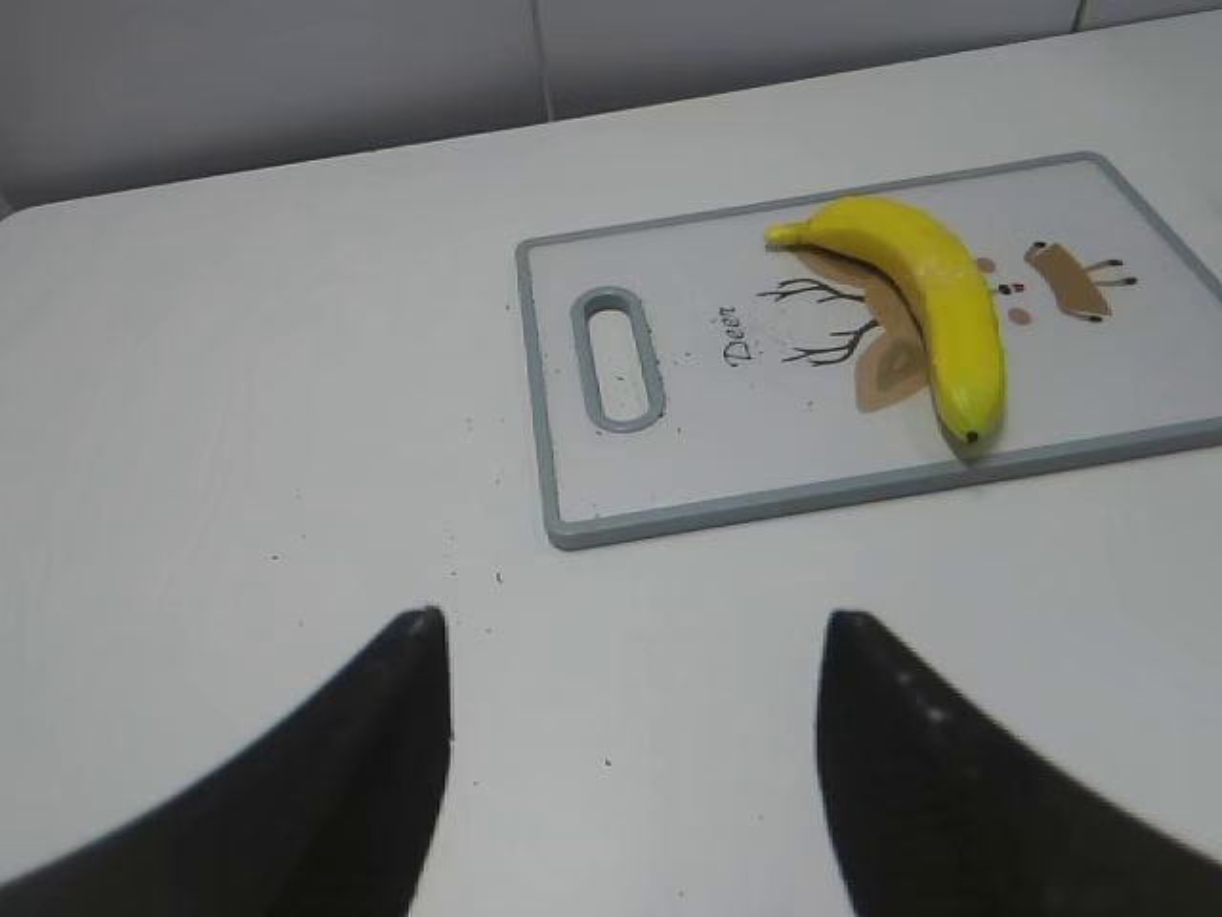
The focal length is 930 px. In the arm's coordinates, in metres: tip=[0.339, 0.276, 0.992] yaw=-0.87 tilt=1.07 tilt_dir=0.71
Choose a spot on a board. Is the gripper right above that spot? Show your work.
Board: at (575, 461)
Where the gripper would land: below the image
Error right in the image ≈ -0.027 m
Error up in the image ≈ 0.223 m
Image right, in the arm's axes = (cos(yaw), sin(yaw)) = (cos(-0.87), sin(-0.87)) = (0.645, -0.764)
Image up, in the arm's axes = (-sin(yaw), cos(yaw)) = (0.764, 0.645)
Move = error right × image right + error up × image up = -0.027 × (0.645, -0.764) + 0.223 × (0.764, 0.645) = (0.153, 0.164) m
New position = tip + move = (0.339, 0.276) + (0.153, 0.164) = (0.492, 0.440) m
Distance to move = √(0.153² + 0.164²) = 0.224 m
Lined up (within 0.02 m)? 0.224 ≥ 0.02, so no
